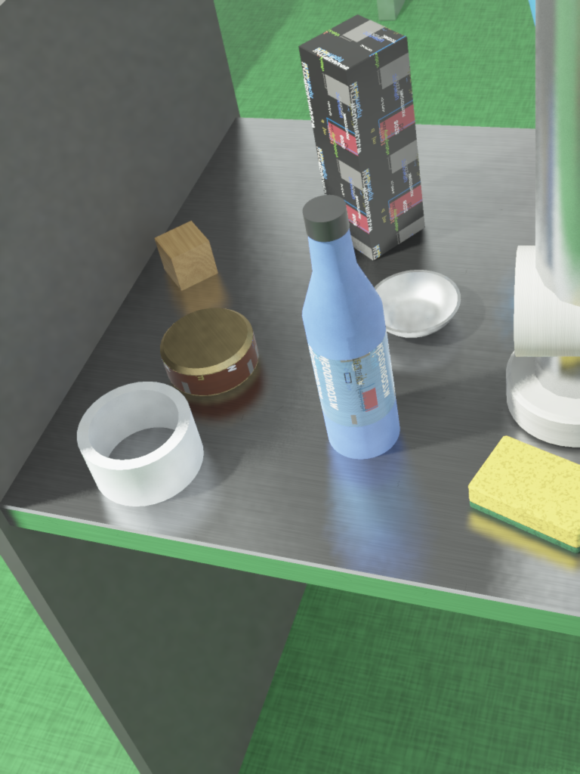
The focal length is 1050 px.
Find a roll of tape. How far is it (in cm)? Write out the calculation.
Pixel: (132, 418)
Edges: (116, 389), (167, 498)
Span in pixels = sqrt((167 - 116)^2 + (498 - 389)^2) = 120 px
Physical span: about 10.5 cm
Depth = focal length * physical span / span in pixels = 1050 * 10.5 / 120 = 91.9 cm
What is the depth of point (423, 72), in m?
2.76
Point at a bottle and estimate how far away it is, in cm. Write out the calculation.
Pixel: (347, 338)
Edges: (306, 334), (384, 319)
Span in pixels = sqrt((384 - 306)^2 + (334 - 319)^2) = 79 px
Physical span: about 5.8 cm
Depth = focal length * physical span / span in pixels = 1050 * 5.8 / 79 = 77.1 cm
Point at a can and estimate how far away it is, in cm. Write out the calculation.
Pixel: (209, 351)
Edges: (164, 366), (254, 336)
Span in pixels = sqrt((254 - 164)^2 + (366 - 336)^2) = 95 px
Physical span: about 8.3 cm
Depth = focal length * physical span / span in pixels = 1050 * 8.3 / 95 = 91.7 cm
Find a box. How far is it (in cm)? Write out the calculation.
Pixel: (366, 130)
Edges: (348, 19), (389, 250)
Span in pixels = sqrt((389 - 348)^2 + (250 - 19)^2) = 235 px
Physical span: about 21.9 cm
Depth = focal length * physical span / span in pixels = 1050 * 21.9 / 235 = 97.9 cm
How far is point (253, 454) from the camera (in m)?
0.88
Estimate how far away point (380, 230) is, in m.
1.00
